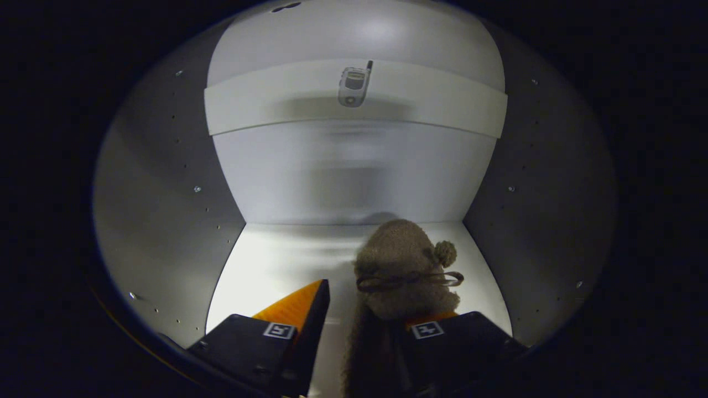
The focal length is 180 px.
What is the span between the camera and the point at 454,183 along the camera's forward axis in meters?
0.196

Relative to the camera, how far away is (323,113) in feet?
0.445

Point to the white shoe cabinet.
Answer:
(166, 182)

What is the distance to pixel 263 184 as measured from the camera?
183 mm

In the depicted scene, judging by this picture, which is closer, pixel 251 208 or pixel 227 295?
pixel 227 295

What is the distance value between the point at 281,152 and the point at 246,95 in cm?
7.9

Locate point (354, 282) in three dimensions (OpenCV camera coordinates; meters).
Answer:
(-0.004, 0.089, 0.169)

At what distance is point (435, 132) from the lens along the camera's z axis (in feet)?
0.498

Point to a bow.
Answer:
(411,278)

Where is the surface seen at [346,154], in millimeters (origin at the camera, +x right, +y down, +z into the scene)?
(-11, -57, 167)

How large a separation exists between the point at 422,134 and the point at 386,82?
6.7 centimetres

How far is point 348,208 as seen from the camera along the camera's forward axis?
216mm

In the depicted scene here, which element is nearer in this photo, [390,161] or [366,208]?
[390,161]

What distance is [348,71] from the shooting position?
0.360 ft

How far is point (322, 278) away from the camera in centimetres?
17.2

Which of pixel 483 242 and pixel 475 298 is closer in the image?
pixel 475 298

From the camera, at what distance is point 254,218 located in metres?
0.222

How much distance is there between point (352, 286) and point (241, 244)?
15.8 centimetres

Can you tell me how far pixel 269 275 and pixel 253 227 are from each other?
95 mm
